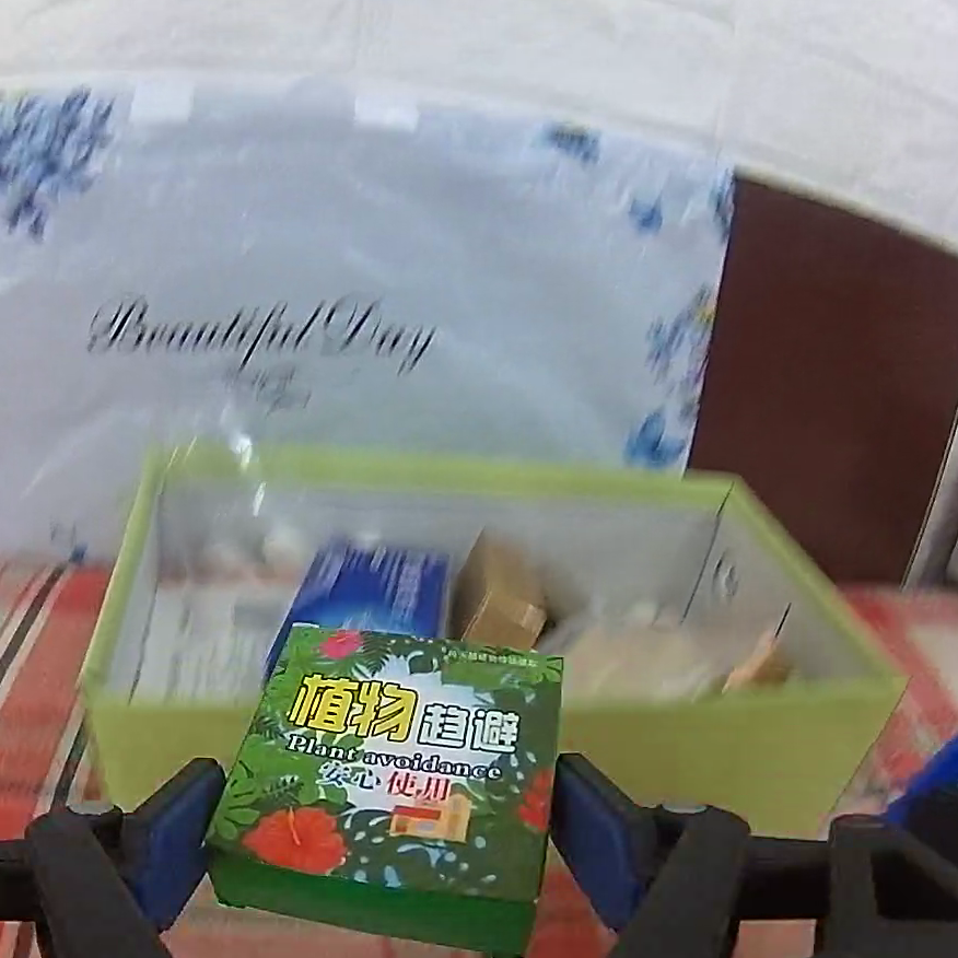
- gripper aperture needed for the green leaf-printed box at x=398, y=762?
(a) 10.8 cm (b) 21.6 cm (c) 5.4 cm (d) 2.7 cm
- c
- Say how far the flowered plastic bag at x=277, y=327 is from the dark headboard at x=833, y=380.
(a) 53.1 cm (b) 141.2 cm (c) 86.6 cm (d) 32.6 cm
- d
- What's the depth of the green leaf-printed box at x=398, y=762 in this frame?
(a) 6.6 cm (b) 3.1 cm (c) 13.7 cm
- c
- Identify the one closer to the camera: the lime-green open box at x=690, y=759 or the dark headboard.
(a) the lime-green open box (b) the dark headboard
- a
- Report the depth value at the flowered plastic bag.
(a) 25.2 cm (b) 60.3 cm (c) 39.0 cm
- c
